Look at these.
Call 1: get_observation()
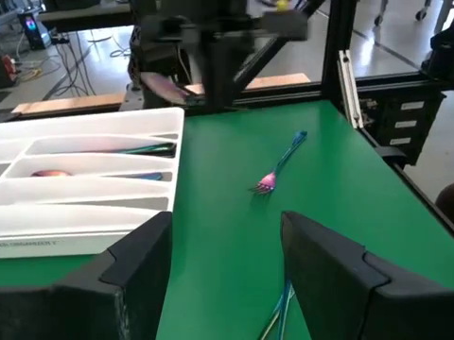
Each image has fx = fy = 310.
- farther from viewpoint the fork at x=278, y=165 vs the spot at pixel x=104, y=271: the fork at x=278, y=165
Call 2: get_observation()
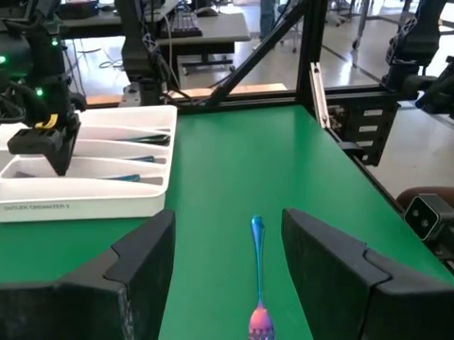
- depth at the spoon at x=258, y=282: 0.35m
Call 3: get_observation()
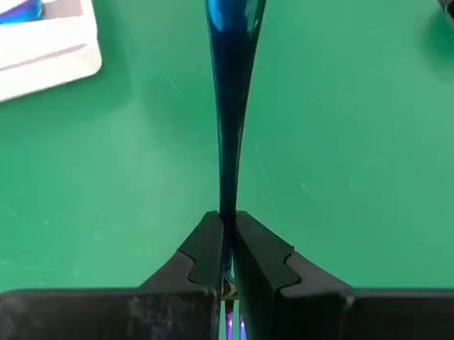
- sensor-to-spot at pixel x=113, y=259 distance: 0.25m
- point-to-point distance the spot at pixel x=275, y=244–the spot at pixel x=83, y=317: 0.05m
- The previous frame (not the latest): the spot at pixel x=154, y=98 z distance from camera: 0.71m
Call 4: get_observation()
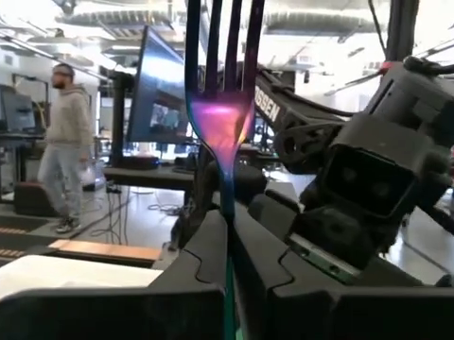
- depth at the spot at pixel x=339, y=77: 5.47m
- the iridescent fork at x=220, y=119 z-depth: 0.10m
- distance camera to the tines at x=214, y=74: 0.10m
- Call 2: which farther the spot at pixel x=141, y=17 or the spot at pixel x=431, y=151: the spot at pixel x=431, y=151
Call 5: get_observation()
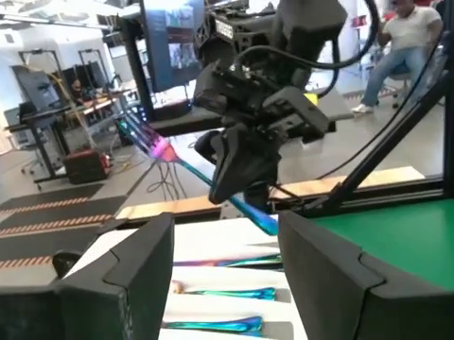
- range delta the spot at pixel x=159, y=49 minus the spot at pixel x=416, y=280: 1.04m
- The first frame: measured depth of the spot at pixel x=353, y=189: 0.44m
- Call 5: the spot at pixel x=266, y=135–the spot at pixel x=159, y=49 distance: 0.94m
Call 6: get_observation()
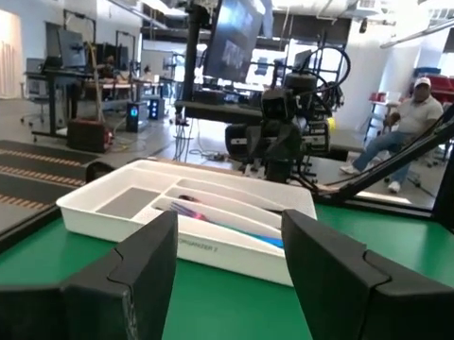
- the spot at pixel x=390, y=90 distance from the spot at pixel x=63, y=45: 5.19m
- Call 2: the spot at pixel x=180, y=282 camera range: 0.35m
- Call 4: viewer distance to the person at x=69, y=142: 3.00m
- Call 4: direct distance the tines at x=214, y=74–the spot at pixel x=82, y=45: 5.88m
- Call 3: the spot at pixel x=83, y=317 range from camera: 0.03m
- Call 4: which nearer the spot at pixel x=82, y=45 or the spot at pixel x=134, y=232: the spot at pixel x=134, y=232
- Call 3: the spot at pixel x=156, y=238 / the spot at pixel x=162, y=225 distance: 0.01m
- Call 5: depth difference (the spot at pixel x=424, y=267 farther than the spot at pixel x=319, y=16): 0.16m
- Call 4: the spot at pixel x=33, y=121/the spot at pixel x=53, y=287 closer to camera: the spot at pixel x=53, y=287
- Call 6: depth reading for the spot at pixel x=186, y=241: 0.41m
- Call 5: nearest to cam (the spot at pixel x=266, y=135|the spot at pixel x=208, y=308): the spot at pixel x=266, y=135
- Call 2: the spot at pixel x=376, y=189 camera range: 0.49m
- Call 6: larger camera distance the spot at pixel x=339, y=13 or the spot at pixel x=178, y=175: the spot at pixel x=339, y=13
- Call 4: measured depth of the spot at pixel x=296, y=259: 0.07m
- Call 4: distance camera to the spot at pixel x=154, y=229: 3.32m
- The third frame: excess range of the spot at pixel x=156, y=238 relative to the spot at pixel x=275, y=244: 0.17m
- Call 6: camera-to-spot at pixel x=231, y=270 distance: 0.41m
